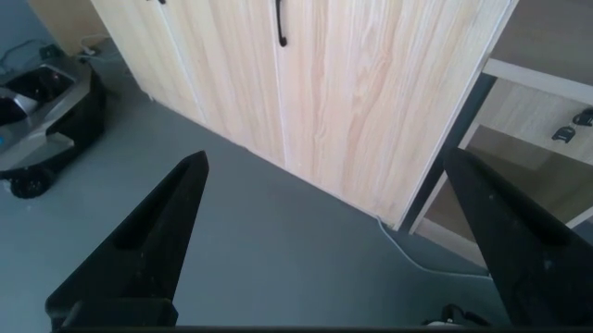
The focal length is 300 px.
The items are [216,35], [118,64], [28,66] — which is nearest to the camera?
[216,35]

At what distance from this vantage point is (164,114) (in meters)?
1.44

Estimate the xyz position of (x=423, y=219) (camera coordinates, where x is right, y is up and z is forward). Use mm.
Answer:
(413, -150, 984)

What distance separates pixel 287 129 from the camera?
3.136 feet

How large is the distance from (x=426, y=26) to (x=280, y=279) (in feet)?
2.62

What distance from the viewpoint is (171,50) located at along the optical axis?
3.310 ft

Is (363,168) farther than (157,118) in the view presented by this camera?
No

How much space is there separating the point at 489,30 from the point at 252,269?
2.870ft

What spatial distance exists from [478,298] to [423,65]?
2.538 feet

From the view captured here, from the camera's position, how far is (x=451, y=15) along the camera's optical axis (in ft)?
1.63

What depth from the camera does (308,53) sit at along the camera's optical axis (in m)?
0.70

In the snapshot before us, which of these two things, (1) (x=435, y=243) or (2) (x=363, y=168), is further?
(1) (x=435, y=243)

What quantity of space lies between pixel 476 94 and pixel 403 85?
137mm

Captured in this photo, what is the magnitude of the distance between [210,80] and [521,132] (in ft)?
2.80

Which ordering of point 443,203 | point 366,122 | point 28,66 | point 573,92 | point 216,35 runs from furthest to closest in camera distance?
point 28,66
point 443,203
point 216,35
point 366,122
point 573,92

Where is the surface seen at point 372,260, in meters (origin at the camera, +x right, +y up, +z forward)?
(0.258, -0.292, 1.023)

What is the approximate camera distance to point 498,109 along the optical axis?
22.72 inches

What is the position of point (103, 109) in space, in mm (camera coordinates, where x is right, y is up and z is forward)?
(-862, 286, 1371)

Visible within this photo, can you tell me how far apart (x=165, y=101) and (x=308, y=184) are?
2.303 feet

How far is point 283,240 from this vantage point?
41.92 inches

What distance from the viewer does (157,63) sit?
3.663ft

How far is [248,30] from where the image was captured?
0.76 meters

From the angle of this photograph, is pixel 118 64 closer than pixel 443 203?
No
